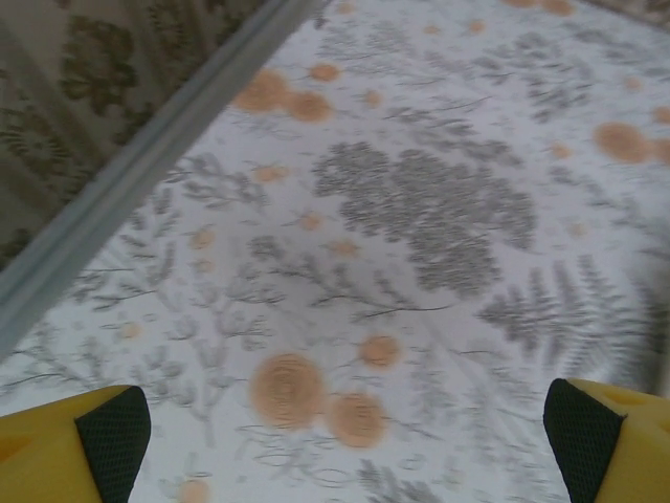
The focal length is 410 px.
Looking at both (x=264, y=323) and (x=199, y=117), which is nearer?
(x=264, y=323)

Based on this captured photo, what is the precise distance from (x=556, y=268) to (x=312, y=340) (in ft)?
0.537

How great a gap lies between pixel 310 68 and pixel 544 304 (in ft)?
0.806

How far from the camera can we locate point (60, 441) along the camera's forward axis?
6.7 cm

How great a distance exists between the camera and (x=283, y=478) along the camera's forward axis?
205 millimetres

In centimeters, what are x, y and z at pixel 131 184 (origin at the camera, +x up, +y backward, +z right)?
(4.5, -27.2, -13.9)

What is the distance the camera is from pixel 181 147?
28.7cm

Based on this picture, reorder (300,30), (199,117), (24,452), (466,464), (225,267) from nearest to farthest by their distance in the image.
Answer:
1. (24,452)
2. (466,464)
3. (225,267)
4. (199,117)
5. (300,30)

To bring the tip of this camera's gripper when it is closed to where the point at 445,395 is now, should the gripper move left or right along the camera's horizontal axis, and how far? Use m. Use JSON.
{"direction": "right", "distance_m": 0.058}

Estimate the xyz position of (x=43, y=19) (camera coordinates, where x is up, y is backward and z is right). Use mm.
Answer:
(137, -239, -174)

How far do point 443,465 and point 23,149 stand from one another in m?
0.319

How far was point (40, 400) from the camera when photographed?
214mm

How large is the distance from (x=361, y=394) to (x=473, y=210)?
0.472ft

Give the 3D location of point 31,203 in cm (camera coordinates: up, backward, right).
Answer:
(3.4, -28.4, -21.6)

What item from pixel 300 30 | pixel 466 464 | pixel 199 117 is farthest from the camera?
pixel 300 30

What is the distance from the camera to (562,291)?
256 mm

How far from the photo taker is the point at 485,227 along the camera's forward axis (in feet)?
0.894

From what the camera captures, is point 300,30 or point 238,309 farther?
point 300,30

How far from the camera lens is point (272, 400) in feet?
0.722

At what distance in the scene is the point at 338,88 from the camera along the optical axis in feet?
1.045

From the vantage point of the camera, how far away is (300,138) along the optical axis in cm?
29.5

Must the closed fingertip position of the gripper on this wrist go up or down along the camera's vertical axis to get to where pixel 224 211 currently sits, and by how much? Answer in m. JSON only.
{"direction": "up", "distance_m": 0.061}

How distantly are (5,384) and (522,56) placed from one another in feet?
1.420

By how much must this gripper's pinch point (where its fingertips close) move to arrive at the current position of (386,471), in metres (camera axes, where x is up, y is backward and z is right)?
(-0.078, -0.115, 0.023)

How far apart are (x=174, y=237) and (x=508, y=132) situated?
253mm

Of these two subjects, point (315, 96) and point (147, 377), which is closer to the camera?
point (147, 377)

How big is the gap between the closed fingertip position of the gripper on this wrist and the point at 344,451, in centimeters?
13.7
